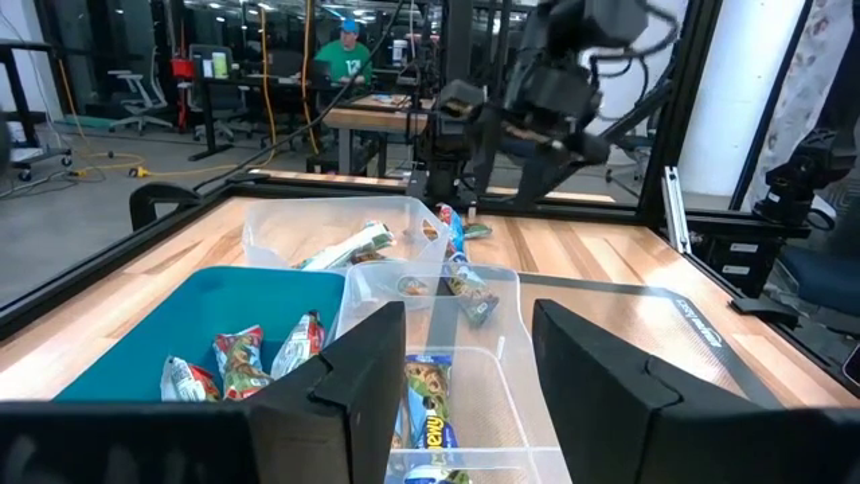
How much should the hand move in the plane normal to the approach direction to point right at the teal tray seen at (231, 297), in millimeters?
Left 181 millimeters, then down 110 millimeters.
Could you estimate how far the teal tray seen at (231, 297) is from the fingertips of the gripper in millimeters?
313 millimeters.
